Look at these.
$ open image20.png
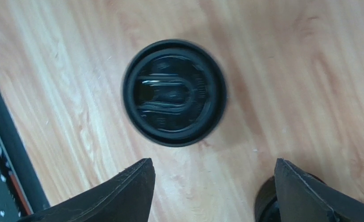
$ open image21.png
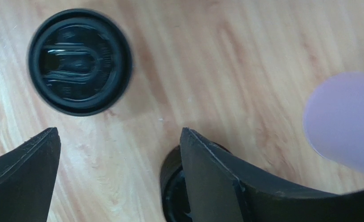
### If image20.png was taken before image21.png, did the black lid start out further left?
No

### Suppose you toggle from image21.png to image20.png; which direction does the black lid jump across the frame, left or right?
Right

